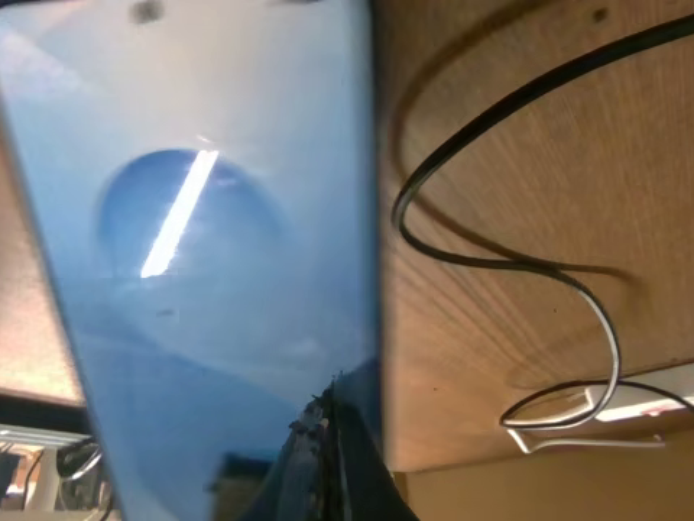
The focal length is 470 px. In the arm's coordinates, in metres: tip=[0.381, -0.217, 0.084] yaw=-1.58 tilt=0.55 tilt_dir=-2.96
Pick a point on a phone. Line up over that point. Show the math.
Phone: at (185, 110)
Where the gripper would land: (307, 128)
Offset right in the picture: about -0.034 m
Offset up in the picture: about 0.009 m
Picture right, in the arm's axes = (cos(yaw), sin(yaw)) = (cos(-1.58), sin(-1.58)) = (-0.009, -1.000)
Picture up, in the arm's axes = (-sin(yaw), cos(yaw)) = (1.000, -0.009)
Move = offset right * picture right + offset up * picture up = -0.034 * (-0.009, -1.000) + 0.009 * (1.000, -0.009) = (0.009, 0.034) m
Target = tip + move = (0.381, -0.217) + (0.009, 0.034) = (0.390, -0.183) m
Length of the move = sqrt(0.009^2 + 0.034^2) = 0.035 m
Lined up before the move (within 0.02 m)? 0.035 >= 0.02, so no
